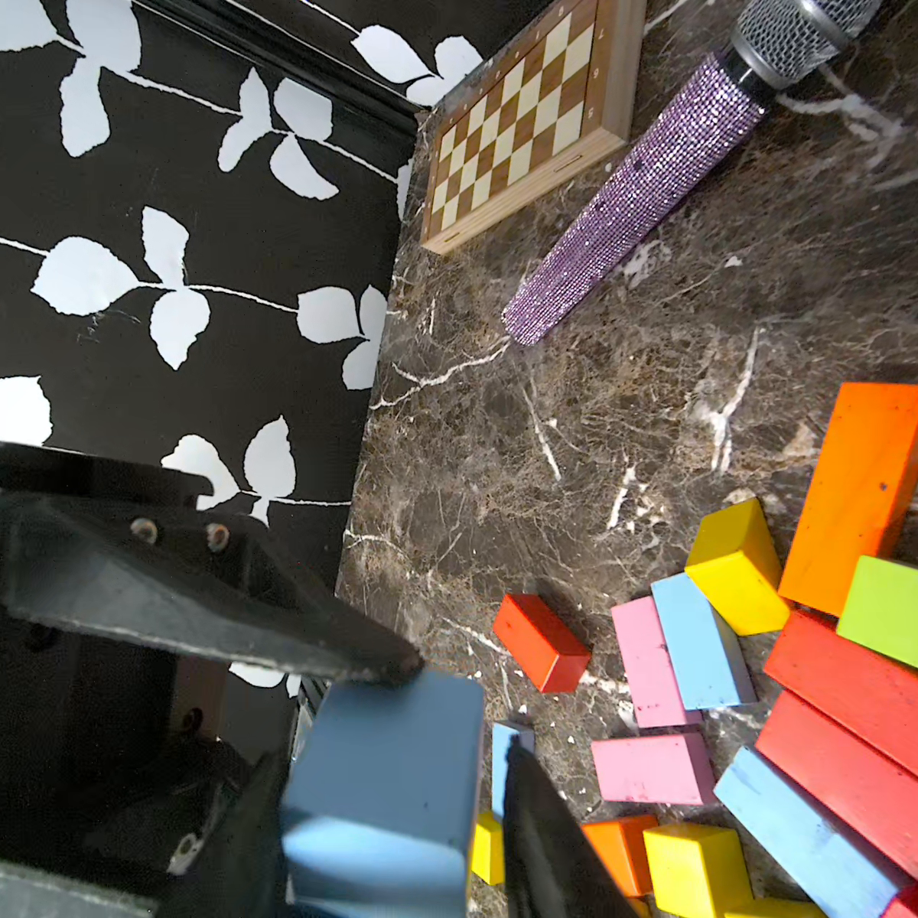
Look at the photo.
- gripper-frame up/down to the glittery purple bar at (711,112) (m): 0.124 up
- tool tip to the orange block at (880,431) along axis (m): 0.127
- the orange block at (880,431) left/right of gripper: right
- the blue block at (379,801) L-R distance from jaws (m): 0.002 to the left
